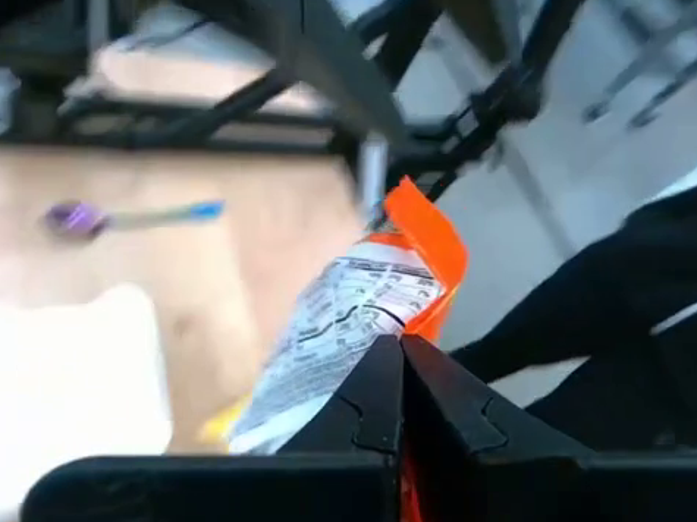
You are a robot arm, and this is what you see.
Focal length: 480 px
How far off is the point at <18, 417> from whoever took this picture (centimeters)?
35.7 cm

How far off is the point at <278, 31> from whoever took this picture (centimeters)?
12.8 cm

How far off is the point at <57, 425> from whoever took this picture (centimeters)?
35.6 cm

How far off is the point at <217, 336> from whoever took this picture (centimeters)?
47.1 cm

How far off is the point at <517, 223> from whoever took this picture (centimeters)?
229.9 cm

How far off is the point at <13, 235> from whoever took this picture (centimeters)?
44.0 cm

